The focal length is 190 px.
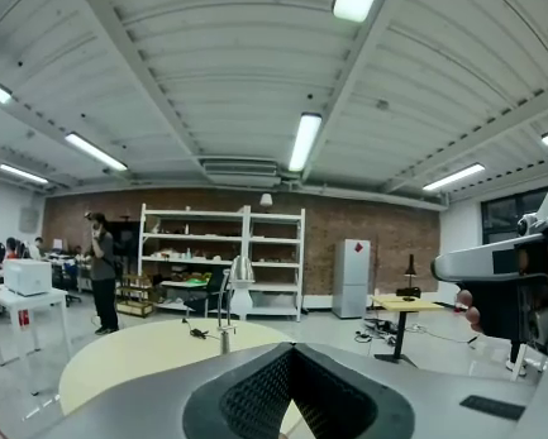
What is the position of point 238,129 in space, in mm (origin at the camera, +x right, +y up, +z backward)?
(-489, 1239, -2568)

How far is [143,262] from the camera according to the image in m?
3.46

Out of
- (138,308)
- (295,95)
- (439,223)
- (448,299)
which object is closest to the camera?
(295,95)

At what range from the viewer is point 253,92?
1906 millimetres

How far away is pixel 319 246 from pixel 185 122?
311.8 cm

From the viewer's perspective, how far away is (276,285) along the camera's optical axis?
130.47 inches

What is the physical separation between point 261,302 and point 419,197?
4.45 metres

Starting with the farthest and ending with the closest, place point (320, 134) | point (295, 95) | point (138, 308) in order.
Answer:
point (138, 308)
point (320, 134)
point (295, 95)

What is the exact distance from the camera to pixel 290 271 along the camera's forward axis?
360.8 centimetres

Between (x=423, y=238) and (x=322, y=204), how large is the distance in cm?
276.1

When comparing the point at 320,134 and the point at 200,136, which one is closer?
the point at 320,134

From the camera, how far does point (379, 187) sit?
4.04 meters

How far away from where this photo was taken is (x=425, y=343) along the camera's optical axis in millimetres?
1790

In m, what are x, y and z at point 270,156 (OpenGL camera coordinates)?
(-0.071, 1.094, -3.293)

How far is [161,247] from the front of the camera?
3571 millimetres

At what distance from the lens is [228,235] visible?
3.48 meters

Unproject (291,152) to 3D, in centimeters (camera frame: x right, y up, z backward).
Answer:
(27.9, 110.4, -310.4)

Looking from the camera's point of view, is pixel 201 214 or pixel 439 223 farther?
pixel 439 223

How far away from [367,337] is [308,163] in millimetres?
2821

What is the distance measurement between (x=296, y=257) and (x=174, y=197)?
2.80 metres

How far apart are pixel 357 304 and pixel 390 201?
231.8cm

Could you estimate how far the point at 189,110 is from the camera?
7.081 ft

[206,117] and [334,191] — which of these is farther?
[334,191]
